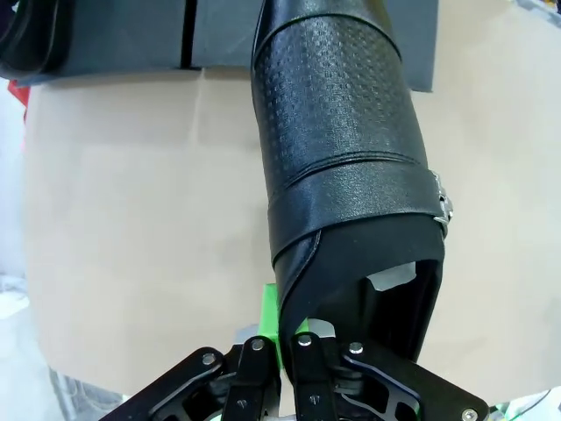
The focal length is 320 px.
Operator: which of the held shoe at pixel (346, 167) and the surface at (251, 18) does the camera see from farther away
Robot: The surface at (251, 18).
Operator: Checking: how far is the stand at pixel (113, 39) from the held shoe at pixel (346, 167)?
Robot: ~26.5 cm.
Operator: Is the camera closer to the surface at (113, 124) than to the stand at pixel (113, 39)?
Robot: No.
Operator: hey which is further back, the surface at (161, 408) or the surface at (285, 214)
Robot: The surface at (285, 214).
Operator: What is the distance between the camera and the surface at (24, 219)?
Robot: ~32.4 cm.
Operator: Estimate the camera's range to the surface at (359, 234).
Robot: ~9.8 cm.
